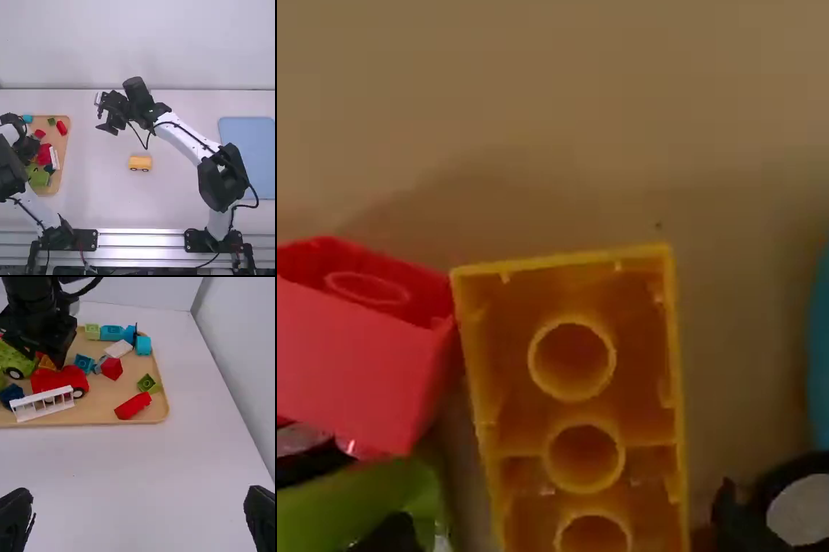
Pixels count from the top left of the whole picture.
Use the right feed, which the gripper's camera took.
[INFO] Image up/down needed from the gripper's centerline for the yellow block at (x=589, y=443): up
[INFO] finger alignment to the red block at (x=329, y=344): left by 3.3 cm, up by 3.8 cm
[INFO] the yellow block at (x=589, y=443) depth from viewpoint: 9.4 cm
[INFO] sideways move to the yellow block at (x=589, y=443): right by 0.4 cm
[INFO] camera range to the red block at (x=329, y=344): 7.7 cm
